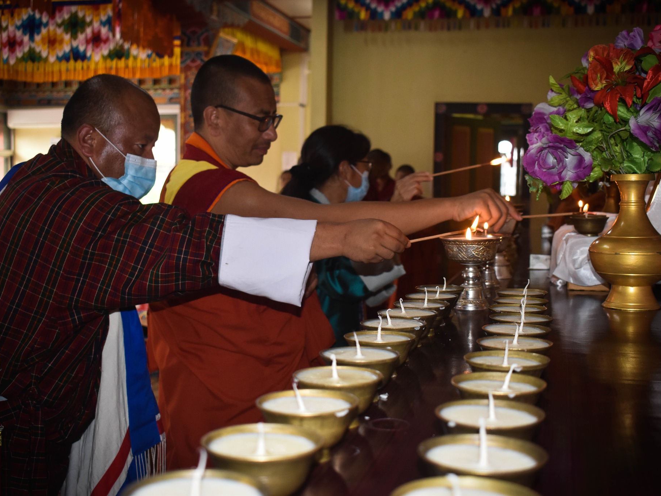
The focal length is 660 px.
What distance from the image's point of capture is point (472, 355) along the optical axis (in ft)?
3.52

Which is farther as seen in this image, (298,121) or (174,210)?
(298,121)

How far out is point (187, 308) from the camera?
5.18ft

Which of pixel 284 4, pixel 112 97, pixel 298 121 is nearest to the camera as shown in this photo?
pixel 112 97

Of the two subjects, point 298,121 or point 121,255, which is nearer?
point 121,255

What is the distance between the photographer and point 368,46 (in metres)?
6.30

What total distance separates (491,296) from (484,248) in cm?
37

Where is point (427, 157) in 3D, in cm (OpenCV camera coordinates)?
(94, -88, 639)

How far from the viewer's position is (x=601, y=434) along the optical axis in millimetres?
866

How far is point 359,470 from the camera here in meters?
0.74

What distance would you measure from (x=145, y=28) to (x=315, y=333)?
453cm

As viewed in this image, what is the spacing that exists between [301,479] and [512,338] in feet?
2.23

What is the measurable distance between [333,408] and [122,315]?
1009 mm

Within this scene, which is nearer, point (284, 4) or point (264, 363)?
point (264, 363)

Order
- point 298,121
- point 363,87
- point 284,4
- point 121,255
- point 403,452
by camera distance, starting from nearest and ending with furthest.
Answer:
point 403,452
point 121,255
point 363,87
point 284,4
point 298,121

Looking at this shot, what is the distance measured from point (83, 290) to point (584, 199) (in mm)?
2662

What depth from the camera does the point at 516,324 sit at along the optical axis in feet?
4.51

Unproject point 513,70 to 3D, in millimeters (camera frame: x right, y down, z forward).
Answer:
(1714, -1666, 6184)

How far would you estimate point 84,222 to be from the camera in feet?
3.87

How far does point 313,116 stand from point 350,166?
3181mm

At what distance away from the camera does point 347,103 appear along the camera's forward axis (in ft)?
21.0

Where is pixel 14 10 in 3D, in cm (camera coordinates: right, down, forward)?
(-316, -237, 648)

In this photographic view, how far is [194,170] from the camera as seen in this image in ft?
5.39
